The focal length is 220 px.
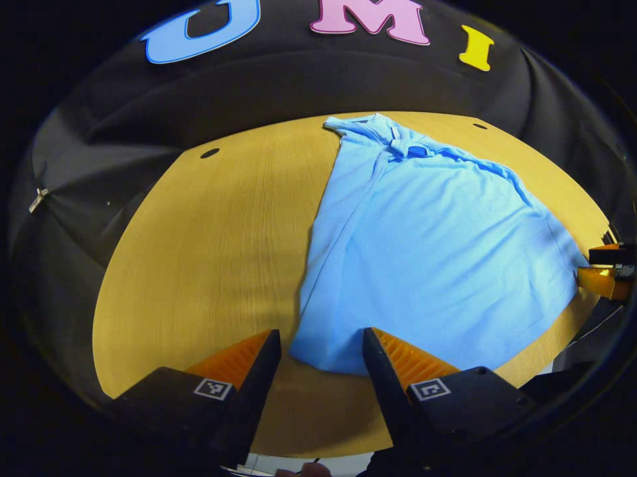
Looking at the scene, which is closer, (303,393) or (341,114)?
(303,393)

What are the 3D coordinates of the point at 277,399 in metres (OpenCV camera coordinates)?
(-0.031, 0.132, 0.109)

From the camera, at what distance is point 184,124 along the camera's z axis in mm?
435

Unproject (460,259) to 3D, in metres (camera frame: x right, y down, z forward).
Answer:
(0.132, 0.022, 0.166)

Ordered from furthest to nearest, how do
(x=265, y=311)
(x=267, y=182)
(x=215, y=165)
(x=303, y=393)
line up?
(x=215, y=165)
(x=267, y=182)
(x=265, y=311)
(x=303, y=393)

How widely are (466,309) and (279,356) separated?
150 millimetres

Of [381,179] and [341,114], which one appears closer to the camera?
[381,179]

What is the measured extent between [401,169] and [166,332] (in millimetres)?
365

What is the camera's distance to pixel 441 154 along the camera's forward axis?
0.288 m

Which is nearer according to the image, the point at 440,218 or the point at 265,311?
the point at 265,311

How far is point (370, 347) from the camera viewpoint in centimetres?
11.4

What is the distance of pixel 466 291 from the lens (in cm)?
14.4

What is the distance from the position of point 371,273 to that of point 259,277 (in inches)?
3.98

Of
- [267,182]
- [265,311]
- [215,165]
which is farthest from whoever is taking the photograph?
[215,165]

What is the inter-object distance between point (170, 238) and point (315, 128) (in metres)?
0.423

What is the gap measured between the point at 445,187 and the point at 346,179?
134mm

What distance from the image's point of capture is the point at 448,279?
0.508 ft

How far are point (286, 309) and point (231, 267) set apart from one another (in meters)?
0.080

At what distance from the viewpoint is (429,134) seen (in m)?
0.390

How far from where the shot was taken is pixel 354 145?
1.081ft

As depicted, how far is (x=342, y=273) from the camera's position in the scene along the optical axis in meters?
0.172

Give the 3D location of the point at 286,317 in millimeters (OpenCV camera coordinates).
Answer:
(-26, 73, 159)

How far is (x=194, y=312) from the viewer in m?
0.169
